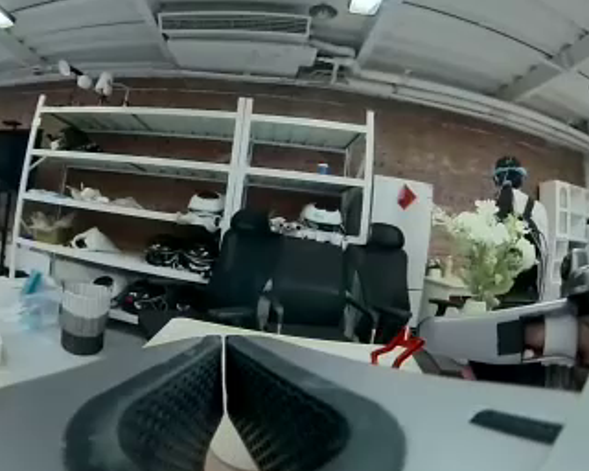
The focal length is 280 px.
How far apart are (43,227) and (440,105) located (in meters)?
3.962

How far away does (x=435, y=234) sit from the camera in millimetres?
2869

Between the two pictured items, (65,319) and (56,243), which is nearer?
(65,319)

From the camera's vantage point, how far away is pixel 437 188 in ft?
9.380

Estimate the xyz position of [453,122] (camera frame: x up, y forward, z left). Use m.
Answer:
(1.189, 2.890, -1.824)

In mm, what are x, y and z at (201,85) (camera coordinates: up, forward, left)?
(1575, 2517, 915)

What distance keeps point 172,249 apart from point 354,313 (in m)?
1.420

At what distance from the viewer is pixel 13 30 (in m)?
1.515

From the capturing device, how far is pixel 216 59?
7.280 ft

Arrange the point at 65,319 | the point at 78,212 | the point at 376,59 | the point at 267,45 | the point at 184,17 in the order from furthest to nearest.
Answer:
the point at 376,59 > the point at 78,212 > the point at 267,45 > the point at 184,17 > the point at 65,319

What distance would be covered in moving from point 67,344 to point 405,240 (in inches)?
102.02

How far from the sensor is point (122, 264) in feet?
6.058

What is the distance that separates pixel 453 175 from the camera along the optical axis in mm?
2884

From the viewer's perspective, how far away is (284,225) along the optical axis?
6.711 ft

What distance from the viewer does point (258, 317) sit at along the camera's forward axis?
153.8 centimetres

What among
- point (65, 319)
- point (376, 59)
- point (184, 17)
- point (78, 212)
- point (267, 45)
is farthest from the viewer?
point (376, 59)

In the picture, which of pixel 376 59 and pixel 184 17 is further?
pixel 376 59

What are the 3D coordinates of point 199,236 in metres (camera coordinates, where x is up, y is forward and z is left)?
(-0.017, 2.114, 0.744)

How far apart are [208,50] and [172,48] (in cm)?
35.0

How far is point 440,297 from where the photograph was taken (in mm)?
2545

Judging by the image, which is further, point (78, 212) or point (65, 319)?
point (78, 212)

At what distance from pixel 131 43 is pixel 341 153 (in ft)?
8.413

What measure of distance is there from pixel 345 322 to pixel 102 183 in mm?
2607
